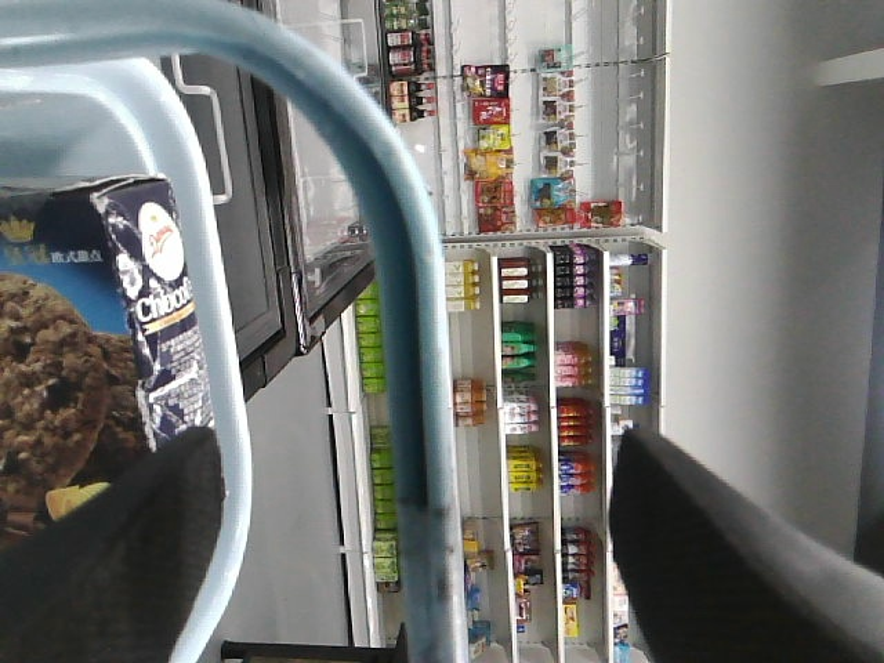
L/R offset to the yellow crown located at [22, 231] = left 4 inches
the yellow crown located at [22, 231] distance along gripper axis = 3 inches
